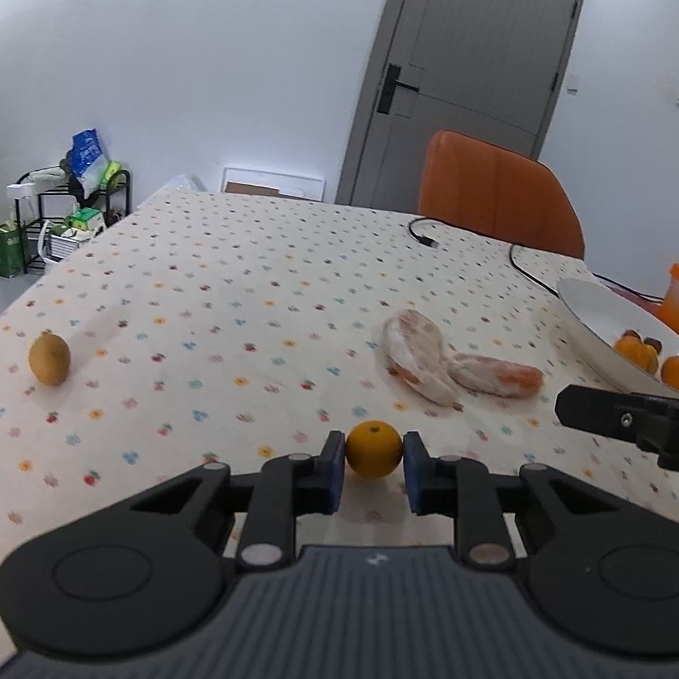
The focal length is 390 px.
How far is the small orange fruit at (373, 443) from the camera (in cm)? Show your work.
Physical size ≈ 2.3 cm
Edges: (373, 420), (373, 478)
Size in pixels = 478 - 420 = 58 px
Distance from the camera = focal length * physical size / size in pixels = 390 * 2.3 / 58 = 15.5 cm
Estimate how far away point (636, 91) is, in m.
0.961
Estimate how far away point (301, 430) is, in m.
0.190
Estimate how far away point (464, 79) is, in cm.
141.4
